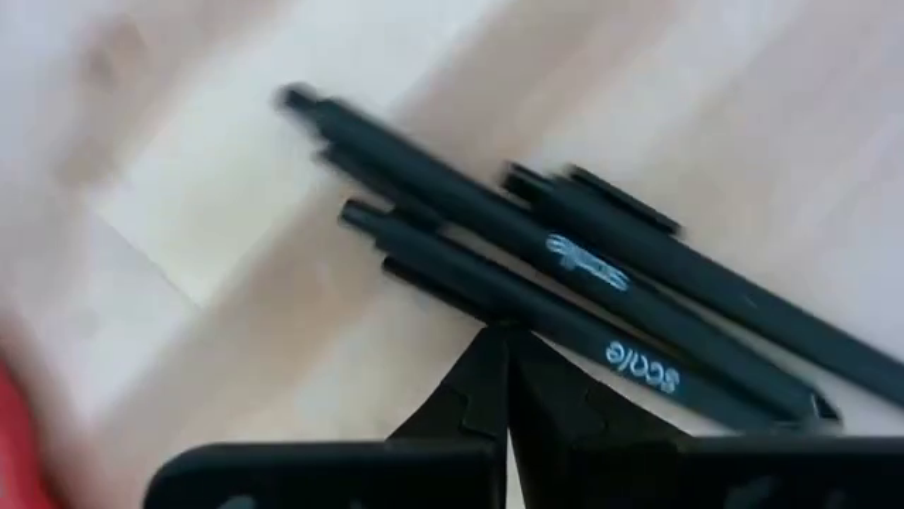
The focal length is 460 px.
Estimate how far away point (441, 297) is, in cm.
9.9
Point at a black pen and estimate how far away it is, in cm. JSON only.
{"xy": [466, 204], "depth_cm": 9.4}
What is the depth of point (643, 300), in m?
0.10
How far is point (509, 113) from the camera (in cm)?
9.3
